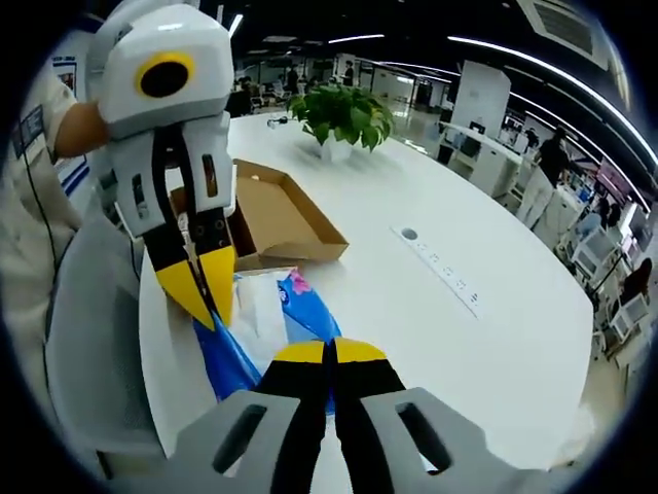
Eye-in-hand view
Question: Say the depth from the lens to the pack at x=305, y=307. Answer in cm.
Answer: About 12.9 cm.

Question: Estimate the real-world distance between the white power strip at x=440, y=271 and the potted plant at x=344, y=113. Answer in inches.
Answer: About 21.1 in.

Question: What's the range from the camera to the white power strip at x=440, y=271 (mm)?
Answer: About 406 mm.

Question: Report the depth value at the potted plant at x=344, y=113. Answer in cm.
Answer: About 59.7 cm.

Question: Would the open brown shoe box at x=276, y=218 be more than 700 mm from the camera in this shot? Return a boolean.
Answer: False

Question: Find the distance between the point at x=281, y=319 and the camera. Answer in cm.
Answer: About 11.7 cm.

